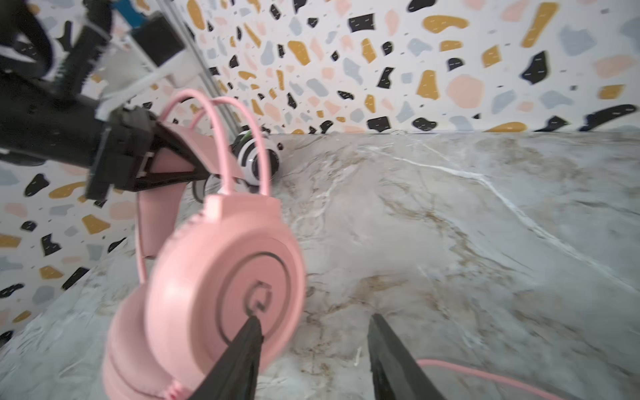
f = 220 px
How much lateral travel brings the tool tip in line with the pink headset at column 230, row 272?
left: 1.9 in
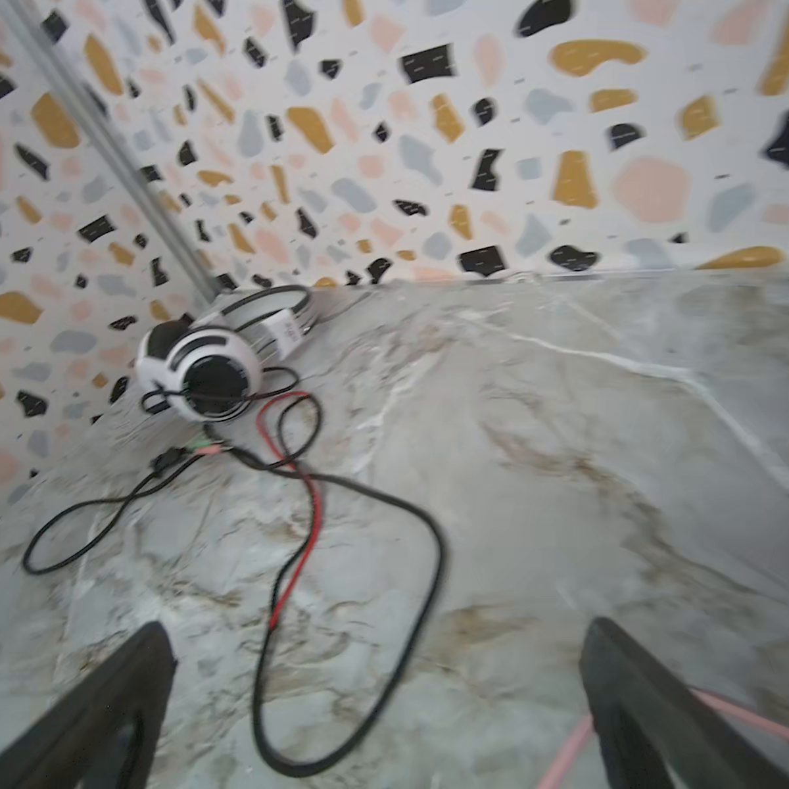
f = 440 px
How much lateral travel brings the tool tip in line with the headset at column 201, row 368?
left: 6.8 in
